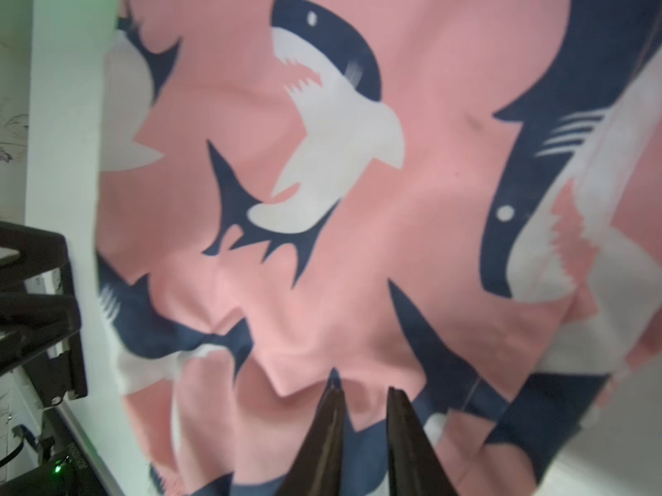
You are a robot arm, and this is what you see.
If I'm looking through this camera, how far away is the spot at (456, 239)? The spot at (456, 239) lies at roughly 0.094 m from the camera.
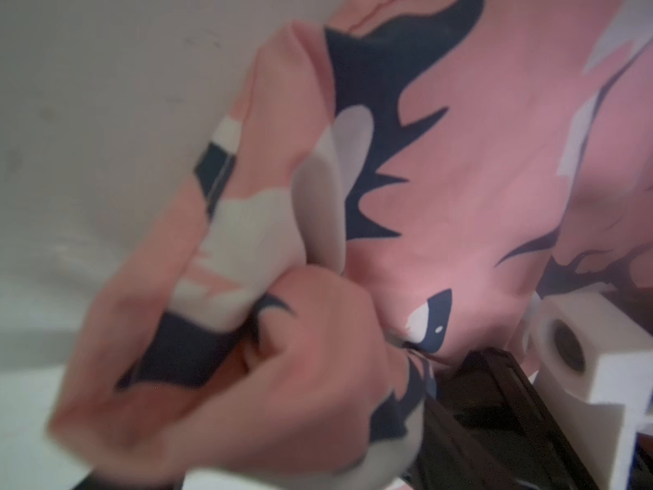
If I'm looking through this camera, how far away is the spot at (196, 409)? The spot at (196, 409) lies at roughly 0.059 m from the camera.
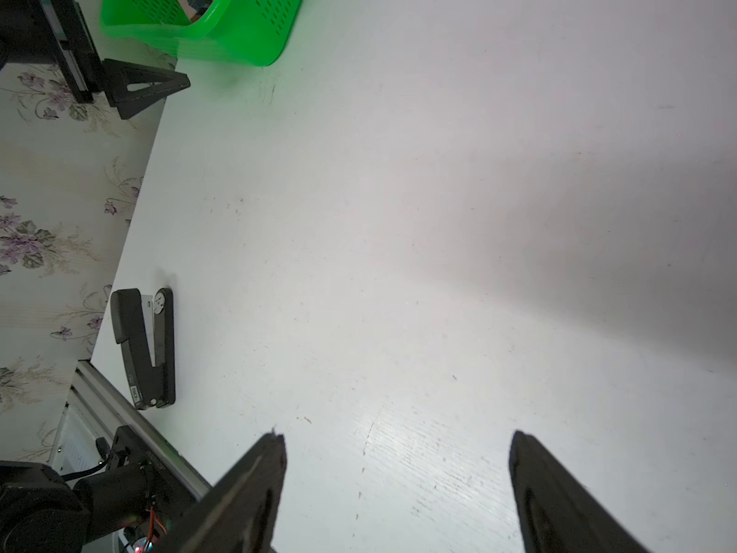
If I'm looking through this camera, how far away is the spot at (420, 107)? The spot at (420, 107) lies at roughly 0.282 m from the camera.
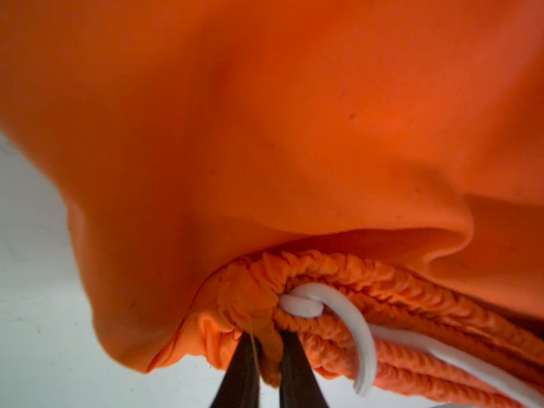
If I'm looking through this camera, how far away is the spot at (34, 179)? The spot at (34, 179) lies at roughly 0.076 m from the camera.
